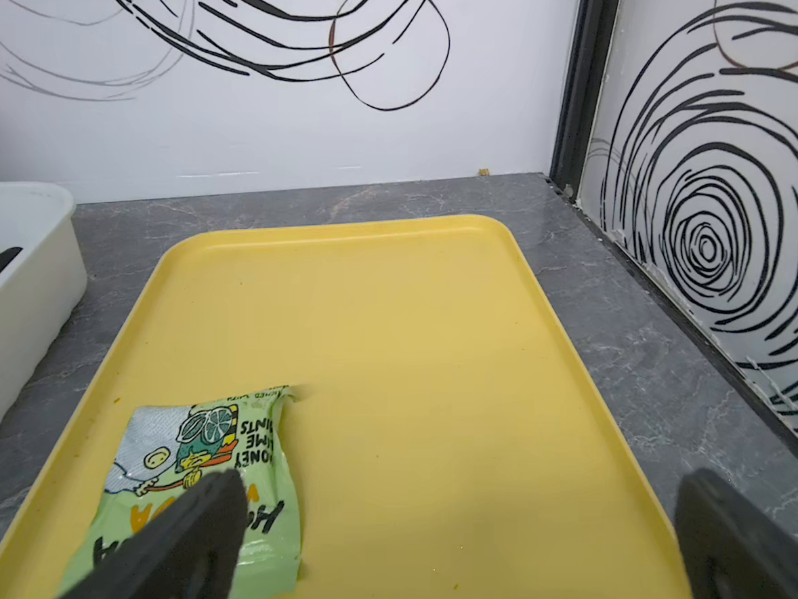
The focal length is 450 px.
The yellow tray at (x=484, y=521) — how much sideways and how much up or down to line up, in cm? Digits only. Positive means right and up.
(+1.0, -11.1)
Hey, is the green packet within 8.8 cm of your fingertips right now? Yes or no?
no
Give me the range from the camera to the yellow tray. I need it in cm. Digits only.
20.3
